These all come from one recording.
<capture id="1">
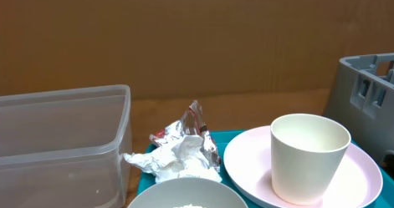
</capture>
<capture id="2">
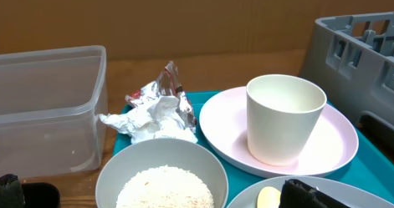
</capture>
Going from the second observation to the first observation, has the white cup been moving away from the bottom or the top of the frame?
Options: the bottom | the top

the top

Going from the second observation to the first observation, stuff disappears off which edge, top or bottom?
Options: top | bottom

bottom

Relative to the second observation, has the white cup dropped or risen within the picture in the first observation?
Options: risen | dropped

dropped

